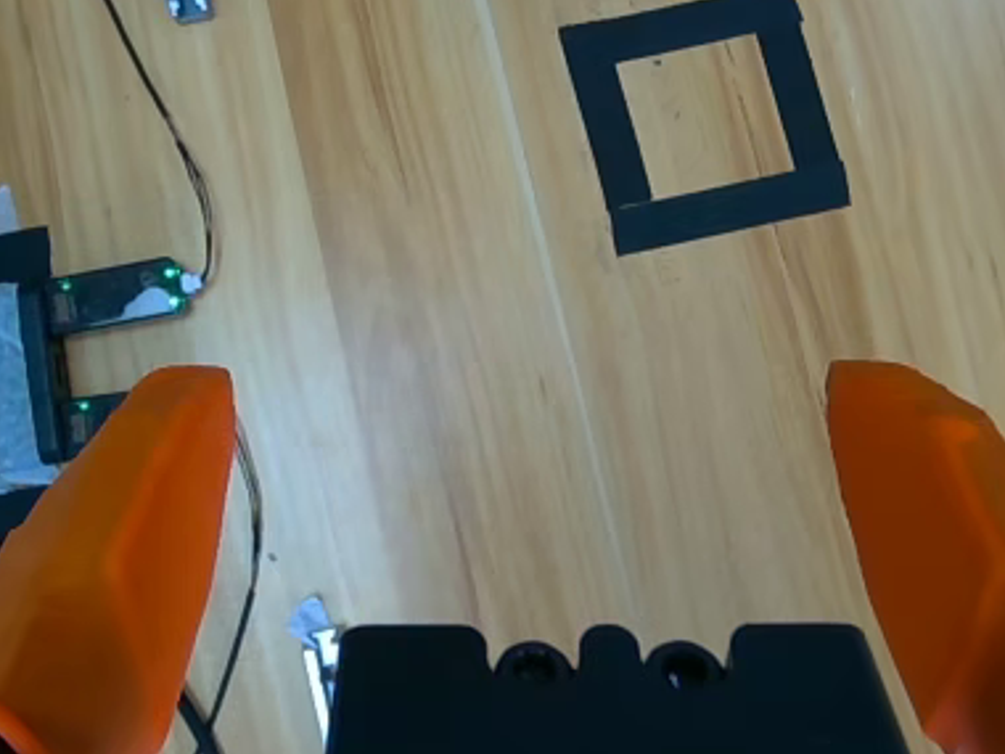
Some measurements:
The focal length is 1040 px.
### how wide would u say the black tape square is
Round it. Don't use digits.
ten centimetres

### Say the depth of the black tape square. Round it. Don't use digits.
forty-five centimetres

